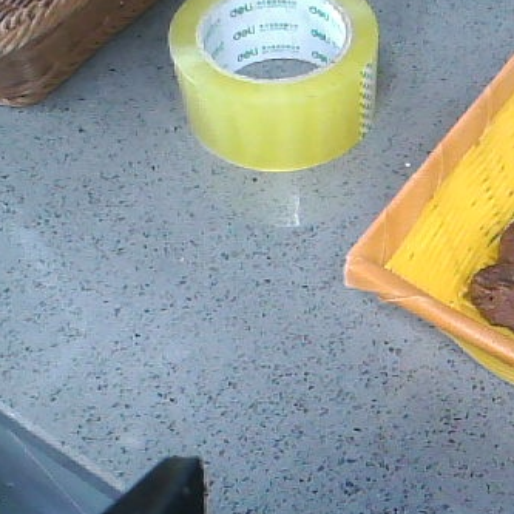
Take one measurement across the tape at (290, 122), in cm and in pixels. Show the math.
Real size ≈ 10.3 cm
Edges: (176, 73), (375, 73)
Apparent size = 375 - 176 = 199 px
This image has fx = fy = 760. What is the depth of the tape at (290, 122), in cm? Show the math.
Distance from the camera = focal length * real size / apparent size = 760 * 10.3 / 199 = 39.3 cm
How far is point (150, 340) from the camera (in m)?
0.357
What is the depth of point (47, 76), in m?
0.421
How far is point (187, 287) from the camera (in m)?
0.372
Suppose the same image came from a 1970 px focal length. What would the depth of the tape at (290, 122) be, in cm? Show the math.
Distance from the camera = focal length * real size / apparent size = 1970 * 10.3 / 199 = 102.0 cm
